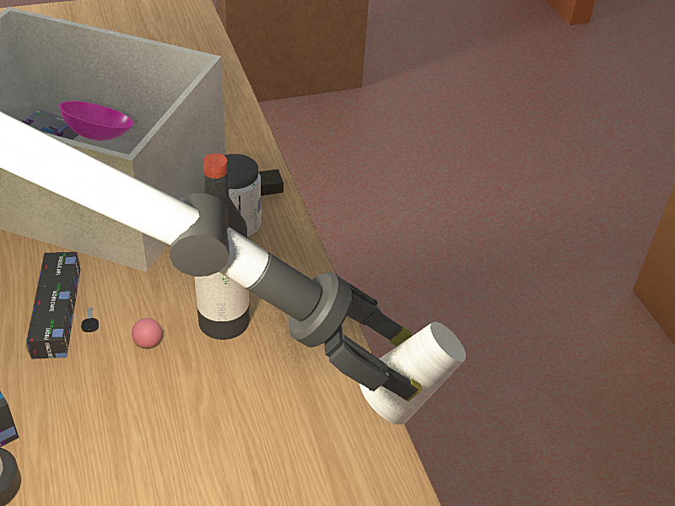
Of the bowl at pixel column 96, row 117 and the ball at pixel column 146, row 332, which is a longer way from the camera? Tell me briefly.

Looks like the bowl.

From the camera's point of view, which is nearer: the box at pixel column 54, row 306 or pixel column 553, row 24? Tell me briefly.

The box at pixel column 54, row 306 is in front.

what is distance of the key at pixel column 89, row 322 to the camera
[m] Tell me briefly.

Roughly 1.32 meters.

Between pixel column 661, row 454 and pixel column 67, row 82, what's closest to the camera? Tell me briefly.

Should be pixel column 67, row 82.

